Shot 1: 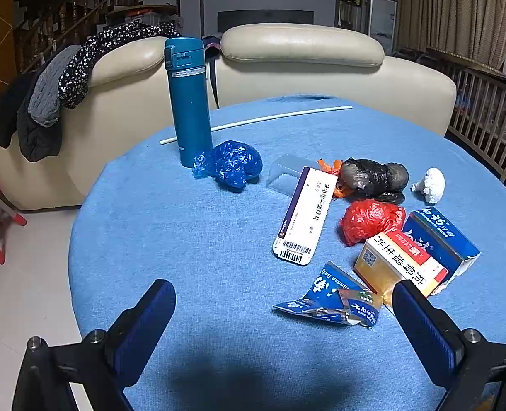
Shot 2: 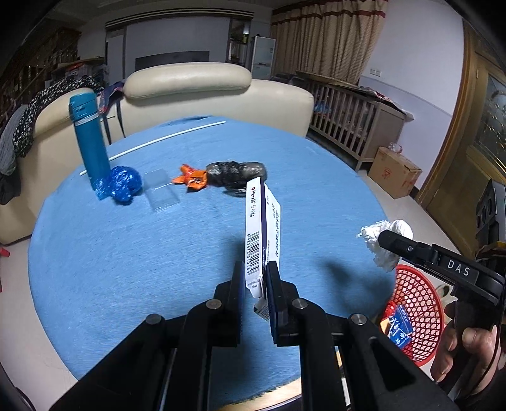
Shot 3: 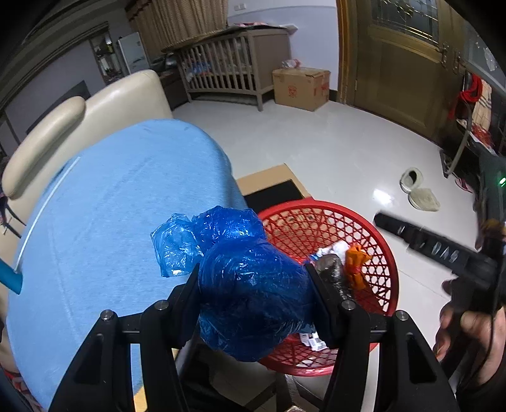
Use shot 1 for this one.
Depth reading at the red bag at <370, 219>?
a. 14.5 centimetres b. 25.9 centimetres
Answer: b
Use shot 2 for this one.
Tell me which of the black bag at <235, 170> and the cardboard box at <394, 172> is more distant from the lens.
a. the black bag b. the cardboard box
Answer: b
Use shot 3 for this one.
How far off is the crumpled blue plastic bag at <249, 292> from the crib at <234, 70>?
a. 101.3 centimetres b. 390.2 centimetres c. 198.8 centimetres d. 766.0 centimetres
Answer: c
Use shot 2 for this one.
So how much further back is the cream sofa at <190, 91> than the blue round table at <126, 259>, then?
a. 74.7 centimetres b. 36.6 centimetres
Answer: b
